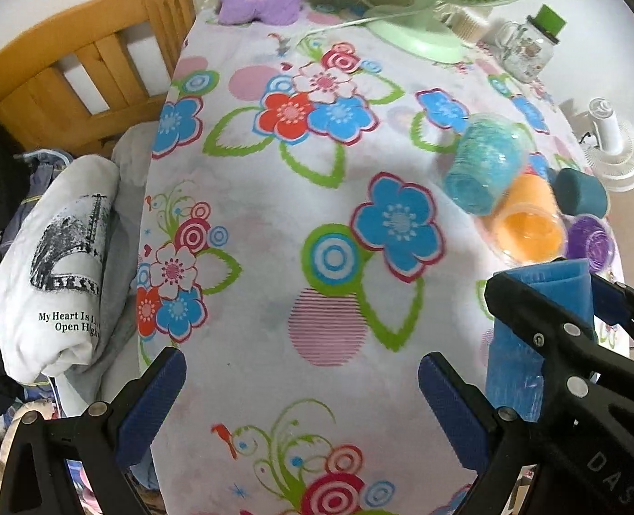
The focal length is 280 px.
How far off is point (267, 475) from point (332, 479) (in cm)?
5.1

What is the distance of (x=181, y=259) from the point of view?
7.92 inches

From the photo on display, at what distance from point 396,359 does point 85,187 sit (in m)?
0.50

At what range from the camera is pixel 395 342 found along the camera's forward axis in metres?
0.20

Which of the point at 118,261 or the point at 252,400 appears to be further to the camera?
the point at 118,261

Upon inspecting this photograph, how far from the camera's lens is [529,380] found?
0.09 m

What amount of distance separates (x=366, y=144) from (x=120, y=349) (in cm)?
38.6

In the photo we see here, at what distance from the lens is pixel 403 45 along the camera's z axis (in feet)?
1.02

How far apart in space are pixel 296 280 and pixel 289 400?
0.09m

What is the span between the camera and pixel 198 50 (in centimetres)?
27.3

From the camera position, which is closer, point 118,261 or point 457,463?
point 457,463

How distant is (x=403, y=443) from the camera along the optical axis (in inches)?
7.14

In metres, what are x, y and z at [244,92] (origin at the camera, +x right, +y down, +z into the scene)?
(-0.074, -0.177, 0.256)

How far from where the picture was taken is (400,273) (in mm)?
219

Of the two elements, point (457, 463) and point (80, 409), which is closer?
point (457, 463)

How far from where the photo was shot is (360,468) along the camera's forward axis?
0.17m

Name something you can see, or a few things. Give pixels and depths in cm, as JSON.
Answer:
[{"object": "cup", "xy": [514, 366], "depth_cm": 9.7}]

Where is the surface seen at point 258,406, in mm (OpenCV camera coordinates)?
(-41, 107, 179)
